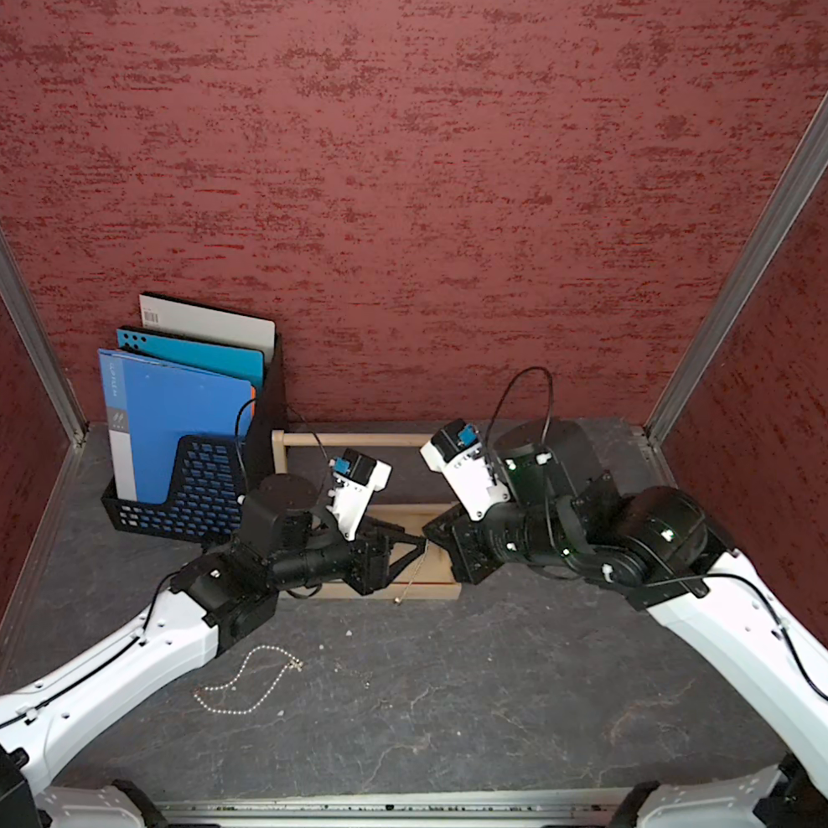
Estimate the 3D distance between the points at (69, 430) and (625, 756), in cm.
113.8
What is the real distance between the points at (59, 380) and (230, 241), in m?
0.451
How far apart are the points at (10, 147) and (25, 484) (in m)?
0.536
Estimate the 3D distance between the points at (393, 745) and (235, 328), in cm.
67.9
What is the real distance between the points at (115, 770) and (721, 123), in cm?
120.5
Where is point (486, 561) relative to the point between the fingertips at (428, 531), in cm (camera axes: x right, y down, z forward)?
4.2, 2.1, -9.1
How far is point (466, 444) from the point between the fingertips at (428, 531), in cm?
14.1
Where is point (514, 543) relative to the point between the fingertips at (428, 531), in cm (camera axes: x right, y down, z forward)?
5.6, 0.0, -13.5
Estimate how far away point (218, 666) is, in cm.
91.6
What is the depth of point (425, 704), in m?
0.882
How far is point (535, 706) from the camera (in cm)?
88.5
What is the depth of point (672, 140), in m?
0.844
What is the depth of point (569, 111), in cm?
81.0
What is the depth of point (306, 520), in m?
0.577
